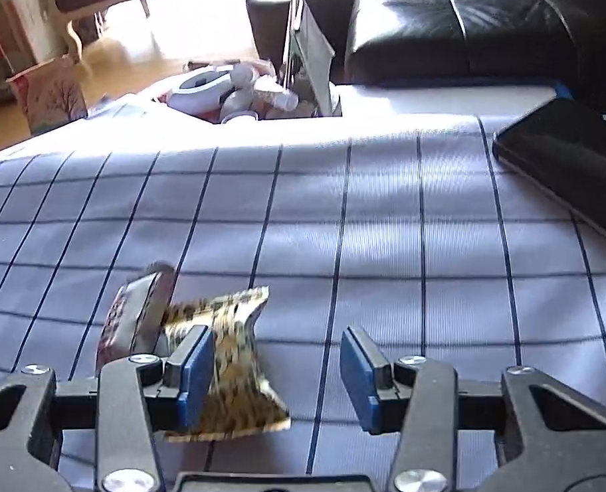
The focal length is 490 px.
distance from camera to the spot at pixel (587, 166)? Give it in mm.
Around 239 mm.
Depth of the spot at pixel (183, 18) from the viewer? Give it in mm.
Around 2596 mm.
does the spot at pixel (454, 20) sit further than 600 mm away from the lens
Yes.
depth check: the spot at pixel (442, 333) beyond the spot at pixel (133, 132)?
No.
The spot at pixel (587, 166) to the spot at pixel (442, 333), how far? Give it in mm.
Around 130 mm.
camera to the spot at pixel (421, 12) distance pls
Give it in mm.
Around 1071 mm.
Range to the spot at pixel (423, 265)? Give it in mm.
Around 232 mm.
